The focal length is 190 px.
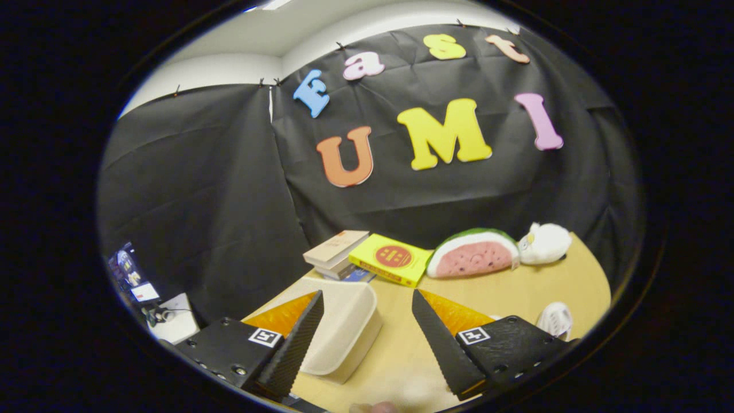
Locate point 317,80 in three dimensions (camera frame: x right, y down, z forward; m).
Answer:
(-0.325, -0.886, 0.789)

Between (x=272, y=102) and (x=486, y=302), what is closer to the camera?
(x=486, y=302)

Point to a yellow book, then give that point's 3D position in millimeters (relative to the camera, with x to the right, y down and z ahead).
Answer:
(390, 259), at (58, 188, 588)

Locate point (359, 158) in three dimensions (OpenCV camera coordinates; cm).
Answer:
(-6.4, -28.5, 85.6)

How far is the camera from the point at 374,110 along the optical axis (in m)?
0.747

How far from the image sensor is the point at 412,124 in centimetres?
70.2

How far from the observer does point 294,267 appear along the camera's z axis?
103.4 centimetres

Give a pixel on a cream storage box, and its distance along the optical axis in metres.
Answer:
(350, 327), 0.262 metres

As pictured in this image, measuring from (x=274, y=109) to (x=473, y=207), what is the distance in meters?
1.348

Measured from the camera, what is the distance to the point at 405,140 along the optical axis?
74.2cm

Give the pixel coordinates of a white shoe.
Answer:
(555, 319)

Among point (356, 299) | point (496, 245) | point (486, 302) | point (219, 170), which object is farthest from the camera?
point (219, 170)

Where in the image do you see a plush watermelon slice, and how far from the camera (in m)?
(473,255), 0.467 m

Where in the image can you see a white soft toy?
(545, 242)

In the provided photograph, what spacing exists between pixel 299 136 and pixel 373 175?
0.551m

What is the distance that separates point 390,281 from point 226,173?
3.316 feet

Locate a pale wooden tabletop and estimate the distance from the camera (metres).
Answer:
(516, 292), 0.333 metres

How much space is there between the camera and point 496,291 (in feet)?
1.242

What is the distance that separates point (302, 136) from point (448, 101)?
81.7 cm

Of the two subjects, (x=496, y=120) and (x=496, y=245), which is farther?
(x=496, y=120)

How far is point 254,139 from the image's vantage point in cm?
88.0

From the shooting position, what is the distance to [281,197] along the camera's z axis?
3.361 feet

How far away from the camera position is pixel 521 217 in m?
0.615
